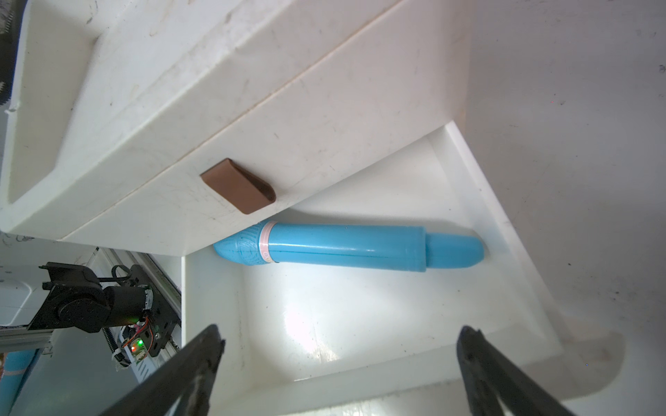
Aiming the tool tip at the brown tab handle without moving forward requires 5.4 centimetres to the left and 4.1 centimetres up.
The arm's lateral step to align the jaws with the blue microphone is 0.8 centimetres to the right.
